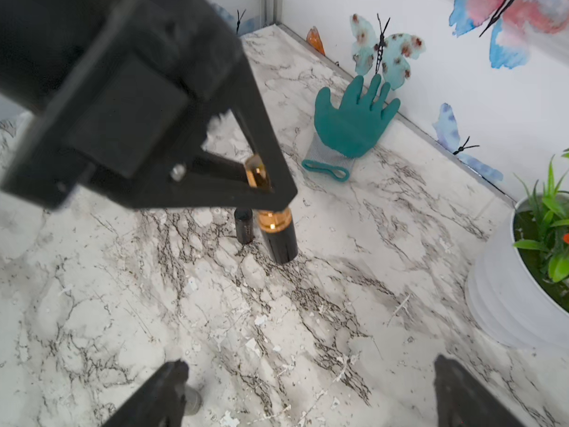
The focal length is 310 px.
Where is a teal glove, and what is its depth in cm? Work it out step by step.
Location: (350, 128)
Edge pixels: (321, 89), (383, 131)
Span in the image = sqrt((383 - 321)**2 + (131 - 89)**2) = 75 px
Real span ~ 11.7 cm
Depth = focal length * real span / span in the image = 310 * 11.7 / 75 = 48.4 cm
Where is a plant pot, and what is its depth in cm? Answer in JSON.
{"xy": [514, 310], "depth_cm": 27.2}
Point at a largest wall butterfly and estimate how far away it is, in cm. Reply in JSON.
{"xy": [545, 8], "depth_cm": 35.0}
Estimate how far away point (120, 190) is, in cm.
8.9
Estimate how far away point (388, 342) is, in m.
0.32
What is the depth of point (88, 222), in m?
0.35
